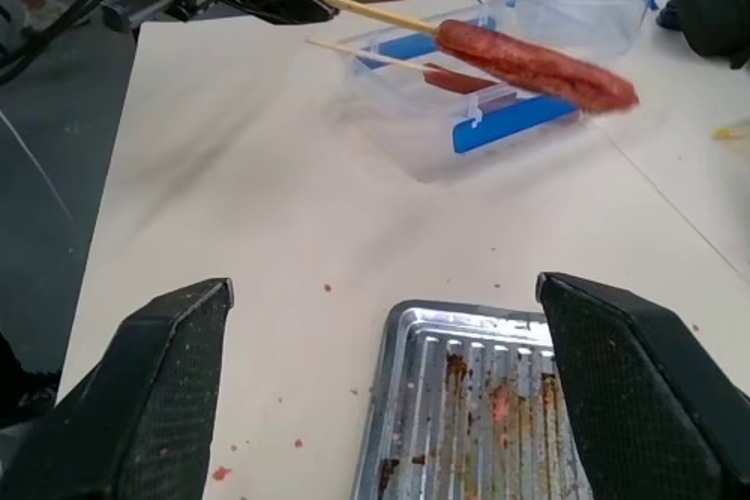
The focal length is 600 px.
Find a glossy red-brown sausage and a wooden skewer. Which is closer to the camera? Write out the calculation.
Glossy red-brown sausage: at (527, 66), depth ≈ 31.4 cm
Wooden skewer: at (366, 56), depth ≈ 44.5 cm
Comparison: 31.4 < 44.5
Closer to the camera: glossy red-brown sausage
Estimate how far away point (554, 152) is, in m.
0.459
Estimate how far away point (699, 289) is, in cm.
35.5
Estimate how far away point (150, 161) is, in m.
0.461
